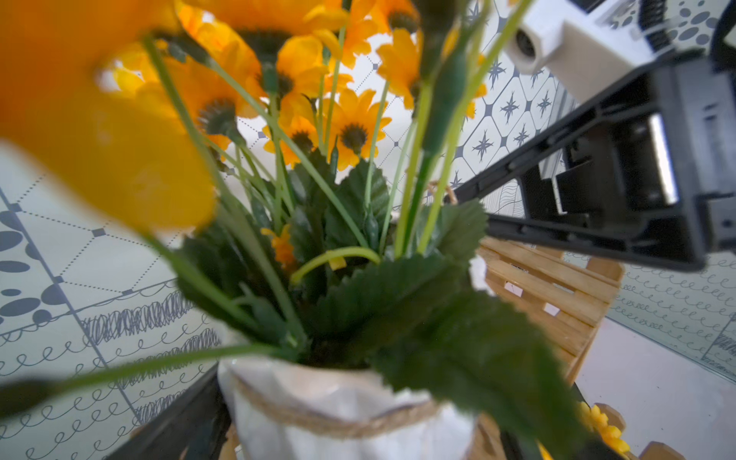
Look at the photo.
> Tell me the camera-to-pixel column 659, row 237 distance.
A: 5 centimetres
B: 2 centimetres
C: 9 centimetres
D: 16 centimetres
C
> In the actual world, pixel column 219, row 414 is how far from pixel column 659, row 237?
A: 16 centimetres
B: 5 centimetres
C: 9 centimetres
A
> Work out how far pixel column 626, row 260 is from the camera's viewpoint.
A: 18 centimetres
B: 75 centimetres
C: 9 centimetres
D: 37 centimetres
C
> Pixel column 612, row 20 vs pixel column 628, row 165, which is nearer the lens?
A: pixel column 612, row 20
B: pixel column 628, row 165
B
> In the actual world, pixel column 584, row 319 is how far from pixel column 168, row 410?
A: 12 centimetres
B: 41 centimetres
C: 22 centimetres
C
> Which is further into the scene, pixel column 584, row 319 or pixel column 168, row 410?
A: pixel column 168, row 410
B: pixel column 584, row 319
B
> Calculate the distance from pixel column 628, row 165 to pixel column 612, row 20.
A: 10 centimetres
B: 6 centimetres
A
